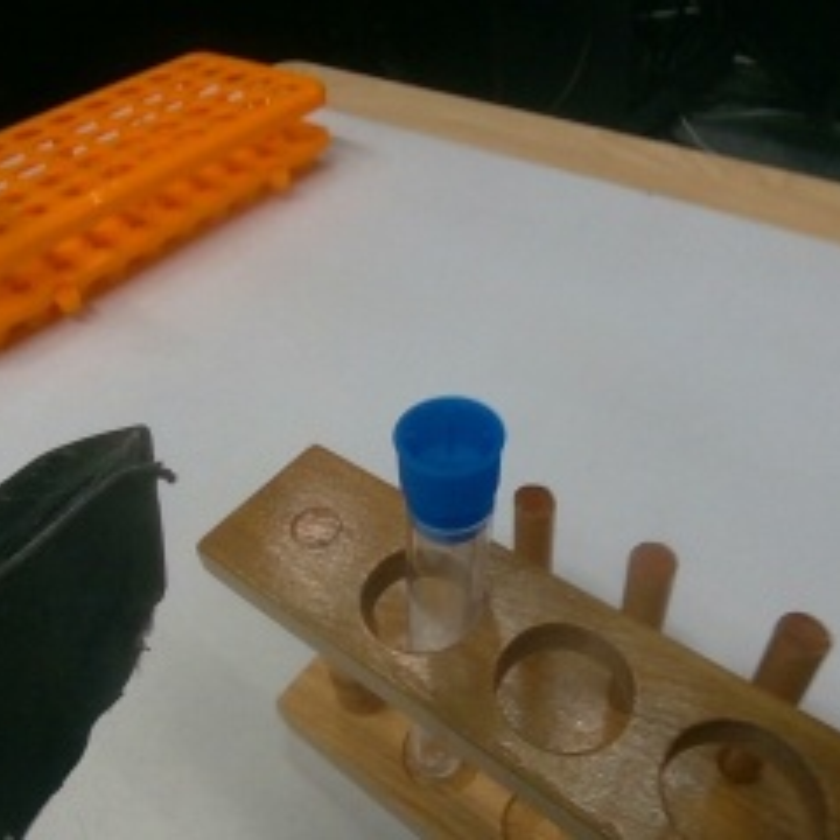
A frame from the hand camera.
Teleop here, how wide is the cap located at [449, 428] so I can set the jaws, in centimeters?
1.4 cm

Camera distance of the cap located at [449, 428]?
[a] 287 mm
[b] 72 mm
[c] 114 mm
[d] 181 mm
c

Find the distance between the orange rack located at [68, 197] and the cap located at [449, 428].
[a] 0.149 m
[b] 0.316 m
b

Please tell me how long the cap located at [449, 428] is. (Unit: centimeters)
2.0 cm

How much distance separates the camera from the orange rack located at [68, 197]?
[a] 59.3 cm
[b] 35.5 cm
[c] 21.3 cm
b

